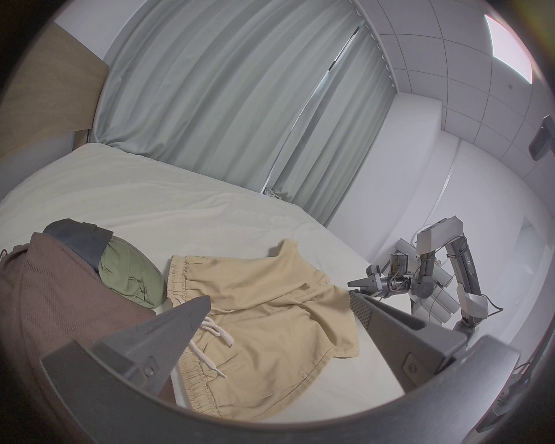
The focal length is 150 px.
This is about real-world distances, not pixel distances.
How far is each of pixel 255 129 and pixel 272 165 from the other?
0.368 m

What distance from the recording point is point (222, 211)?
2.048 feet

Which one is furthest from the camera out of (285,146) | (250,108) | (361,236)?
(361,236)

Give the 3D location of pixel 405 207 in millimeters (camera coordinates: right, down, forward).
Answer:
(1885, -217, 1787)

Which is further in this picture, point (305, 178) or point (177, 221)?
point (305, 178)

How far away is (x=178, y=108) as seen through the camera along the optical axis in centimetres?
68.6

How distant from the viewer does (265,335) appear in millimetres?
239

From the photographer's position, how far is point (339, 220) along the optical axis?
2.250 metres

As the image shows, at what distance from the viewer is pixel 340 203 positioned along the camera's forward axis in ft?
7.292

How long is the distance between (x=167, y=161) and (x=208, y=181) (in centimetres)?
35.5

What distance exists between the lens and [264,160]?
4.134 feet

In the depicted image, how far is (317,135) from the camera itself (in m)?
1.333

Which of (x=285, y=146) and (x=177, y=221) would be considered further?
(x=285, y=146)

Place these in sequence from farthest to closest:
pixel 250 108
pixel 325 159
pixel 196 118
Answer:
pixel 325 159 > pixel 250 108 > pixel 196 118

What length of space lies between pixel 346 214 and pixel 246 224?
1.978m

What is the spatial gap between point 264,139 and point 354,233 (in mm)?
1853

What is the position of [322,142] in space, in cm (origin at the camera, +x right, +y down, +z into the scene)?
(47.4, -84.0, 142.3)

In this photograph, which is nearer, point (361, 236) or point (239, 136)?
point (239, 136)

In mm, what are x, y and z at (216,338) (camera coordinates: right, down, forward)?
(-92, 177, 183)

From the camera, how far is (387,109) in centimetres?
166.4

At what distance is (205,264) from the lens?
0.257 m

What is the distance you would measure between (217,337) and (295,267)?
33.7cm

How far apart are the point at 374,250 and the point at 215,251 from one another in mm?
2362
